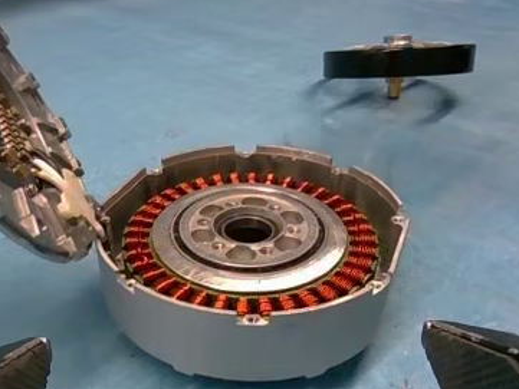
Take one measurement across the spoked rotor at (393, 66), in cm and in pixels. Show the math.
Real size ≈ 7.9 cm
Opposite edges: (324, 66), (473, 66)
Size in pixels = 473 - 324 = 149 px
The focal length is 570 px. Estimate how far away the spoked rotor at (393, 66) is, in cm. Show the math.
Depth = focal length * real size / size in pixels = 570 * 7.9 / 149 = 30.2 cm
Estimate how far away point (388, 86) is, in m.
0.320
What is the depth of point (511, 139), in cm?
27.7
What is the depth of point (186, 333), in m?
0.146
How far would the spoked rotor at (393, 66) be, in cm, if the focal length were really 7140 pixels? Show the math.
Depth = focal length * real size / size in pixels = 7140 * 7.9 / 149 = 378.6 cm
